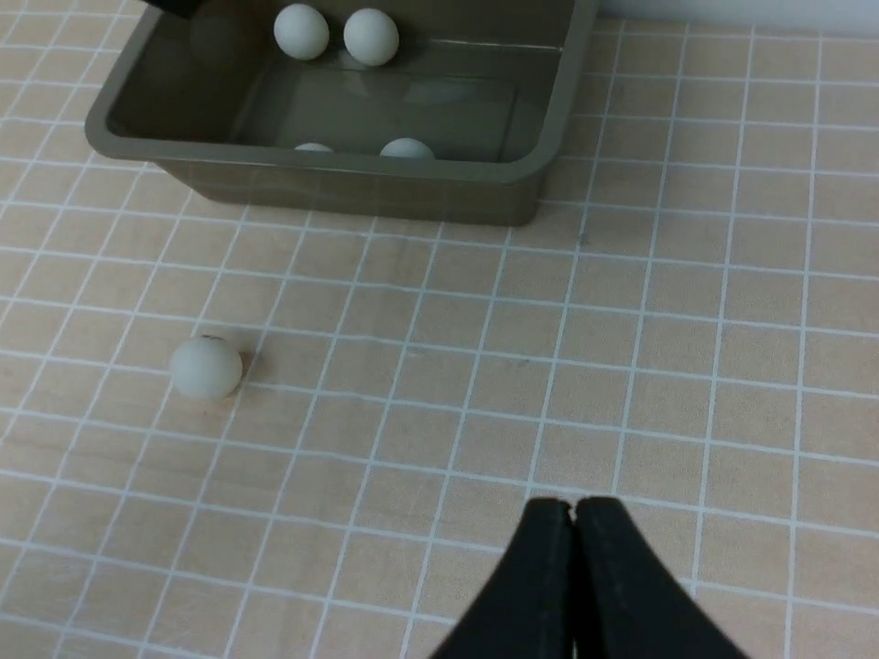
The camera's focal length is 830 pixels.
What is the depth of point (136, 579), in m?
0.47
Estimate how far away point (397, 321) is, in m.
0.53
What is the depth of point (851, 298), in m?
0.50
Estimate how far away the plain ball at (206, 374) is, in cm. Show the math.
Actual size ~ 3.8 cm
Opposite edges: (206, 336), (206, 398)
Size in the image = 398 - 336 = 62 px
Depth = focal length * actual size / size in the image = 830 * 3.8 / 62 = 50.9 cm
